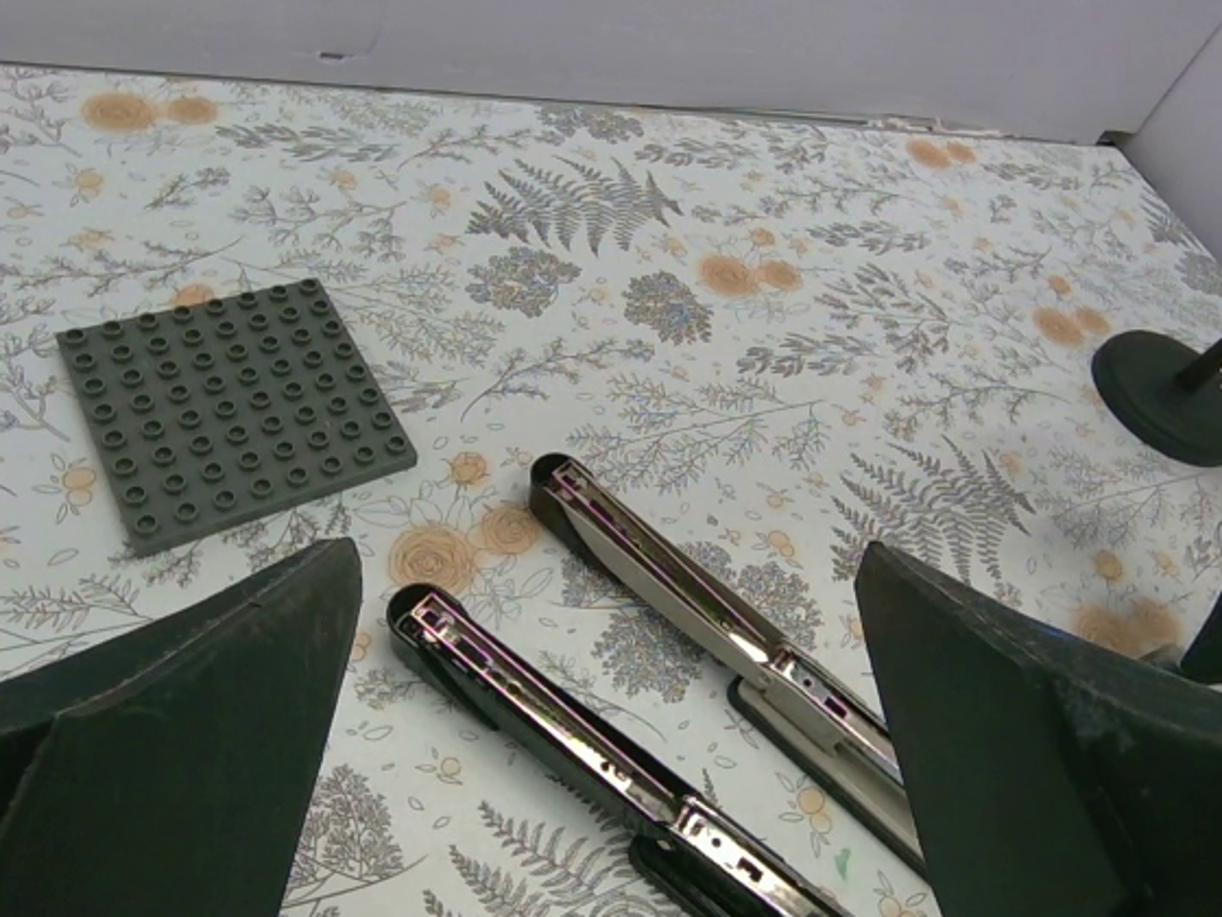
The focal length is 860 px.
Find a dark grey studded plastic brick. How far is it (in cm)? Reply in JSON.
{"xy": [234, 409], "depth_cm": 39.7}
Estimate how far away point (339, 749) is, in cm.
33.4
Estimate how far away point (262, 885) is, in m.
0.11
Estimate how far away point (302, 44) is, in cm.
57.9
